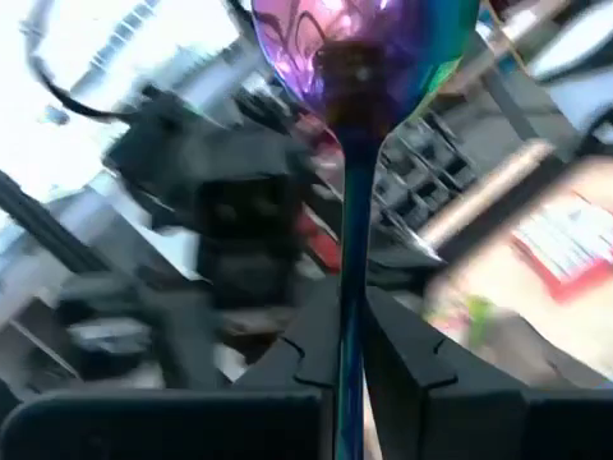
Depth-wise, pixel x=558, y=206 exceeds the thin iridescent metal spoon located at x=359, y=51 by 0.472 m.
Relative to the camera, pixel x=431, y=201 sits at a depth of 2.298 m.
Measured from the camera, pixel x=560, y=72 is 1.825 m away.
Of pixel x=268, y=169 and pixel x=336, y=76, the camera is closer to pixel x=336, y=76.
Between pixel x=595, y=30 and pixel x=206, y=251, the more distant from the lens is pixel x=595, y=30.
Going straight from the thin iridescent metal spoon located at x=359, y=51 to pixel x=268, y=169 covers 0.116 m.
